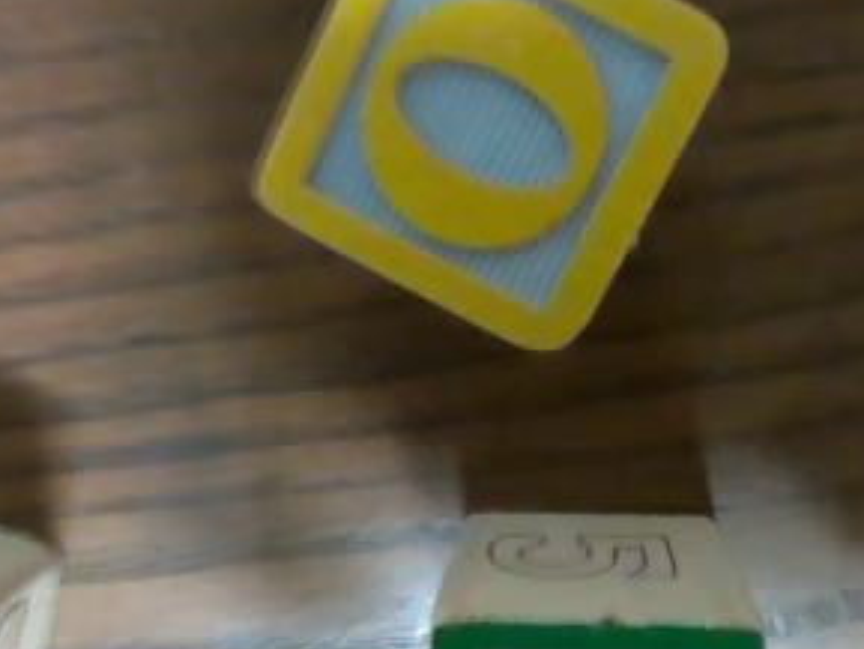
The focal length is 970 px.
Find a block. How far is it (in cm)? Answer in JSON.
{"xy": [509, 76], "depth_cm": 7.6}
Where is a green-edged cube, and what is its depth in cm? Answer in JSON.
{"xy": [602, 632], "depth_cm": 8.5}
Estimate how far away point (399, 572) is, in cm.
11.7
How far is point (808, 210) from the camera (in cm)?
10.8
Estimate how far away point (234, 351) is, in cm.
11.3
